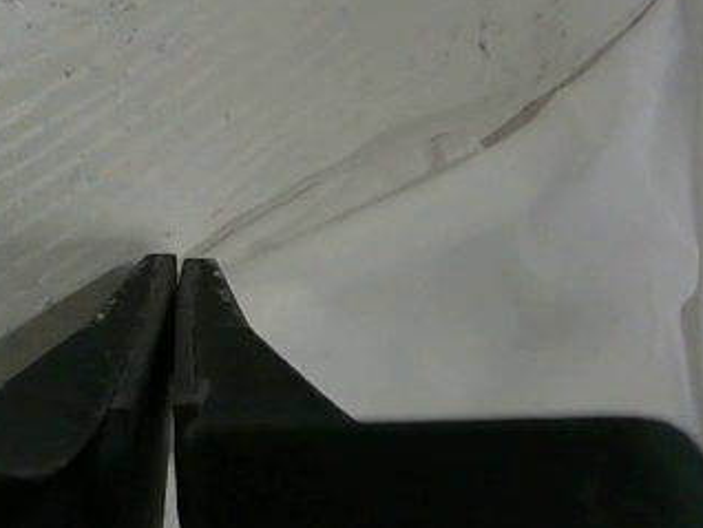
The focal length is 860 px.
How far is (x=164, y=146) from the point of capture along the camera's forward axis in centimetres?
14.9

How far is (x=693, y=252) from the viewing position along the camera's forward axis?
27.7cm

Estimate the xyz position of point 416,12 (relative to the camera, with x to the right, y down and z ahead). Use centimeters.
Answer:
(1.4, -5.6, 19.1)

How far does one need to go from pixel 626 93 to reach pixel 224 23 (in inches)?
5.41

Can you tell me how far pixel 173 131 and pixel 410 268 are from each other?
0.066 meters

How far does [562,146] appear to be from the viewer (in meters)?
0.231

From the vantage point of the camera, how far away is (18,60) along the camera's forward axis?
0.422 ft

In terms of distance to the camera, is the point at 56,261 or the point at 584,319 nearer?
the point at 56,261

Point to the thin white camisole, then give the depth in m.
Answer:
[529, 305], 0.224 m

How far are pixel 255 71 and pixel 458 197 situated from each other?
0.062 metres

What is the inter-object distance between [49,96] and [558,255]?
0.464ft

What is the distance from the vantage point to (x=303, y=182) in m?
0.173

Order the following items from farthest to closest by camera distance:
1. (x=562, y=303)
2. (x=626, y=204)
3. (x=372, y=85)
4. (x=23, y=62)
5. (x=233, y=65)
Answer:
(x=626, y=204) → (x=562, y=303) → (x=372, y=85) → (x=233, y=65) → (x=23, y=62)

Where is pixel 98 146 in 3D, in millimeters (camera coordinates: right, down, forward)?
(-43, -20, 140)

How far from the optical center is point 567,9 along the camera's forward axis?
23.0 cm

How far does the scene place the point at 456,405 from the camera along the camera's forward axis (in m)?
0.208

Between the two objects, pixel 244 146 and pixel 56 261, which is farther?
pixel 244 146

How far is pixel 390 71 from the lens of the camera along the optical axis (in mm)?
187
